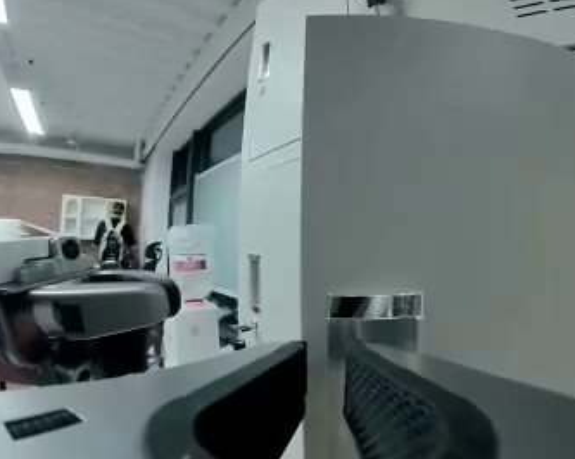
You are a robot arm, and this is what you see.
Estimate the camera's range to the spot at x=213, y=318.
1.56 metres

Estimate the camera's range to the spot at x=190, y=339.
1.47 metres

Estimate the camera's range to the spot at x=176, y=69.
2.27 metres

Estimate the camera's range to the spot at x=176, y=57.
2.09 metres

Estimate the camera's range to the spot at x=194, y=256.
1.56 metres

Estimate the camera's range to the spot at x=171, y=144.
3.55 metres

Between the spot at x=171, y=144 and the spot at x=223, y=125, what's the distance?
1.31 metres

